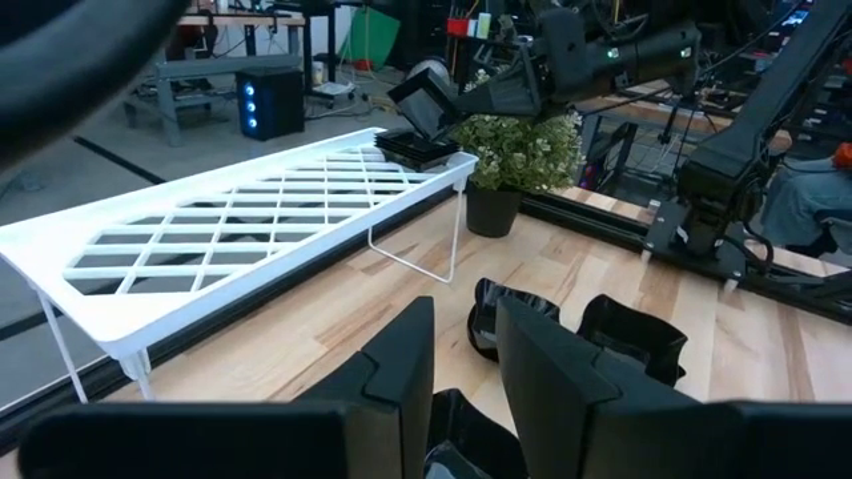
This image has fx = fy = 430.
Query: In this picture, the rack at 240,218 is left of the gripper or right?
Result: Left.
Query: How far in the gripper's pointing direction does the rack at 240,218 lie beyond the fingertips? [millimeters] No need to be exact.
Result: Around 187 mm.
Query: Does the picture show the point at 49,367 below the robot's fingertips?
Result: Yes.
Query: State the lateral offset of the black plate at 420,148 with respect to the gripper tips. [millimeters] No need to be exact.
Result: Left 19 mm.
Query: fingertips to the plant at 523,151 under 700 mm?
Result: Yes.
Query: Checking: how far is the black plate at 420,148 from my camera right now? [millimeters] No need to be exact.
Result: Around 400 mm.
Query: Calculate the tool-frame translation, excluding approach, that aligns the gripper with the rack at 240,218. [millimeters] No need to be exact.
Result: Left 141 mm and down 29 mm.
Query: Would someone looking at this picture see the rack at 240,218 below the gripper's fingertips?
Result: No.
